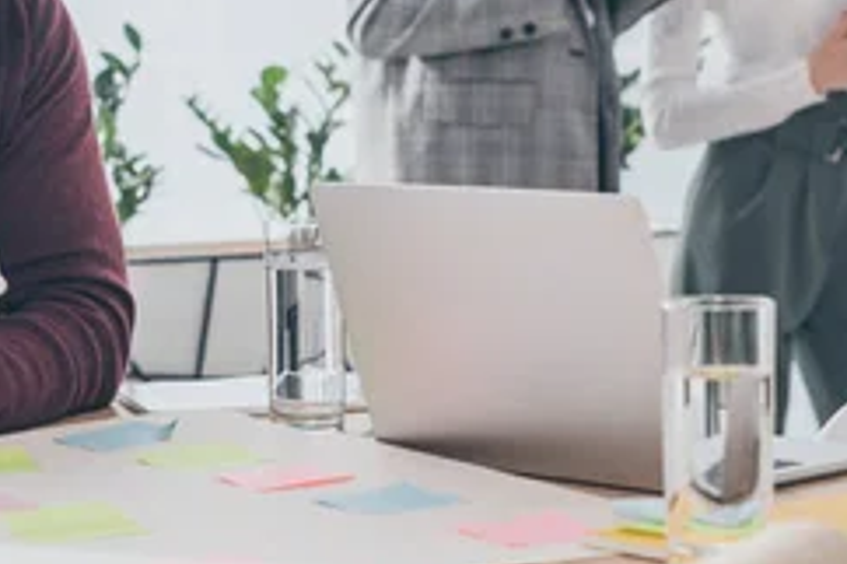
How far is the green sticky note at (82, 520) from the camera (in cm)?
133.6
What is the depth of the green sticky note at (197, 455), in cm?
156.8
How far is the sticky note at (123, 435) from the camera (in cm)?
166.0
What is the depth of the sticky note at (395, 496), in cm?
140.2
